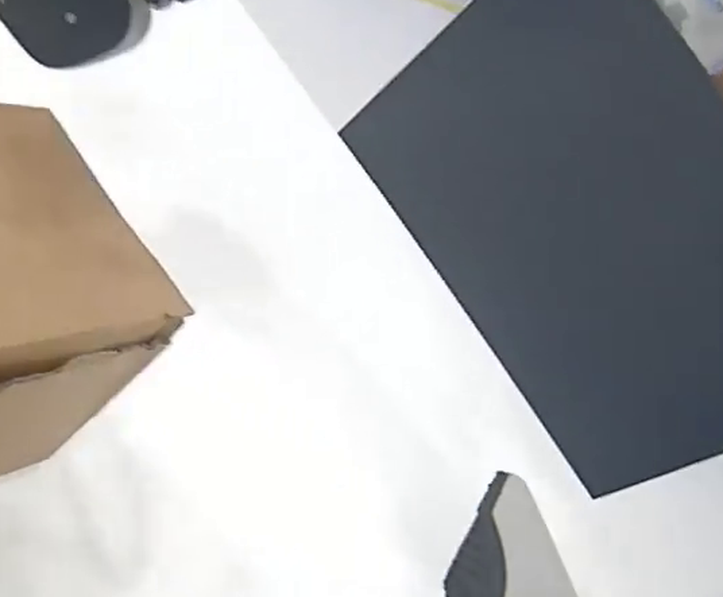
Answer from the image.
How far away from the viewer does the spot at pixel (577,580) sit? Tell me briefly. From where the picture was taken, the spot at pixel (577,580) is about 18.3 in away.
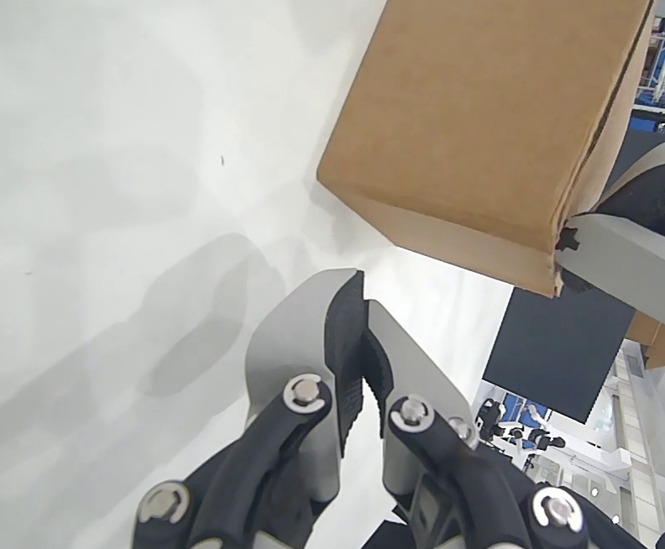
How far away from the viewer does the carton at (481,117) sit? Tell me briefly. From where the picture was taken, the carton at (481,117) is about 4.6 in away.
